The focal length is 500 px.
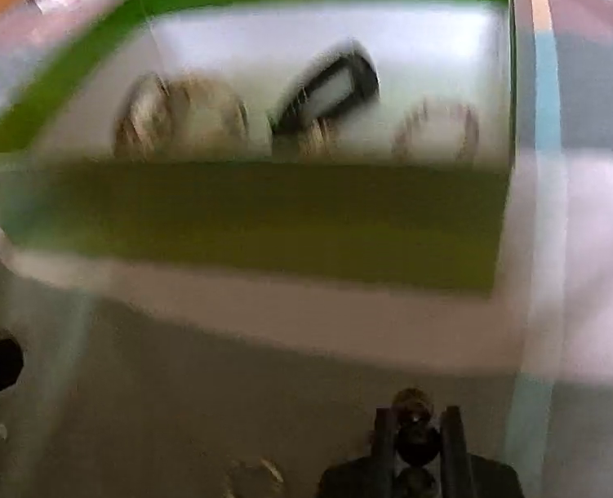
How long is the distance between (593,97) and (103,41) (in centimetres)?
33.3

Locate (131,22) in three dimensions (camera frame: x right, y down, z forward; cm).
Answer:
(-14.2, -17.3, 34.5)

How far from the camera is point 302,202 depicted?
178 mm

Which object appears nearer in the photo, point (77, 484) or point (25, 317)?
point (77, 484)

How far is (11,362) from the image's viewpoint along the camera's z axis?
16.4cm

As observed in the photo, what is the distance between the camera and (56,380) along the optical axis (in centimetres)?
21.2

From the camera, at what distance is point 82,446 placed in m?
0.19

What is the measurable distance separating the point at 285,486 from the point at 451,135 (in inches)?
7.67

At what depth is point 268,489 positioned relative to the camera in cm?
16.3

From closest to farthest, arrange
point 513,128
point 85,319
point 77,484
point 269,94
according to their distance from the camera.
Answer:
1. point 513,128
2. point 77,484
3. point 85,319
4. point 269,94

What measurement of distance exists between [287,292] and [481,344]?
0.08m

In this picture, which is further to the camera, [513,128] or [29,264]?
[29,264]

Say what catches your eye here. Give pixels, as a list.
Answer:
- brown bead bracelet (415, 436)

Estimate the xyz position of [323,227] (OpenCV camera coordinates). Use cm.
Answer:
(0.6, -0.8, 18.5)

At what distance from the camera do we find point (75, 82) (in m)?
0.30

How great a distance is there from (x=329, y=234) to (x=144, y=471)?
117mm

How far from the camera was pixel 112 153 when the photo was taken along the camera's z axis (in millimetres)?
185

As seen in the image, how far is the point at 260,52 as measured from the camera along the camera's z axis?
355mm
